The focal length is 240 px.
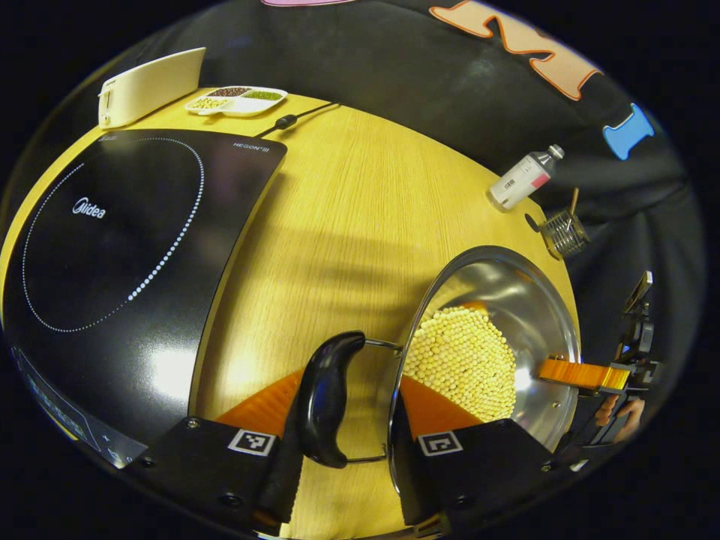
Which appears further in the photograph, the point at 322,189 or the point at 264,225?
the point at 322,189

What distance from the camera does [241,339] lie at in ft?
0.483

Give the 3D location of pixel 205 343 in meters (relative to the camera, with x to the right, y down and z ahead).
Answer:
(-0.084, 0.046, 0.105)

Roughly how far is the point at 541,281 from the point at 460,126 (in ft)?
1.307

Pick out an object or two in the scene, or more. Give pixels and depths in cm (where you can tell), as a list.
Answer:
- induction cooktop (124, 247)
- tabletop (334, 225): 22.1 cm

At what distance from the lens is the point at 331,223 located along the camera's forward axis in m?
0.222

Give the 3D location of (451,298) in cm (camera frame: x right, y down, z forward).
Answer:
(8.1, 2.9, 20.1)

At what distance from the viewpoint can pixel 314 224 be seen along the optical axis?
213 mm

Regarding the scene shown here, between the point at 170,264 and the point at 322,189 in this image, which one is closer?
the point at 170,264

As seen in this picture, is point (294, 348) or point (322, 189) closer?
point (294, 348)

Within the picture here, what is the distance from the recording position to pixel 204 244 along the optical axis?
0.118 metres

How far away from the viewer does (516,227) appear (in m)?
0.390

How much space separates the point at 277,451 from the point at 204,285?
0.099m

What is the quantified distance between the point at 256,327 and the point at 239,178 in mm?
124

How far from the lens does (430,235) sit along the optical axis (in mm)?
268

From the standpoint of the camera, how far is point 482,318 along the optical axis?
21.7 cm

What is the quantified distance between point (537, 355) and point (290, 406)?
276 mm

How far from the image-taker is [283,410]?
0.086 meters
